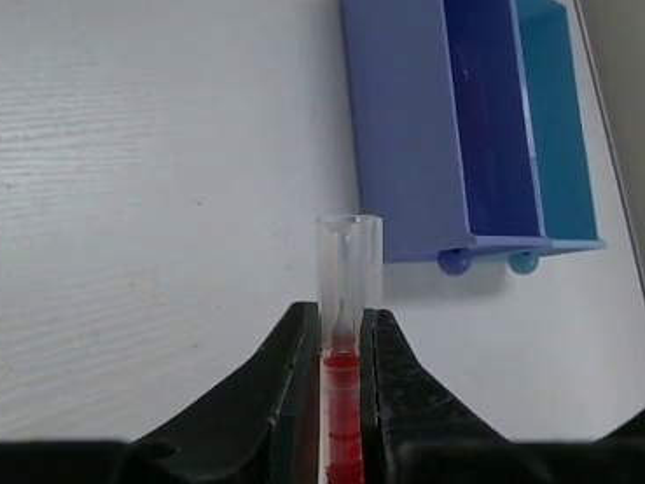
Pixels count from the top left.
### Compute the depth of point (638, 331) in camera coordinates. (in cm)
61.9

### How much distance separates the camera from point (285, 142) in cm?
35.3

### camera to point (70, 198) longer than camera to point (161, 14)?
no

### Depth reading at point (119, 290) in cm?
28.0

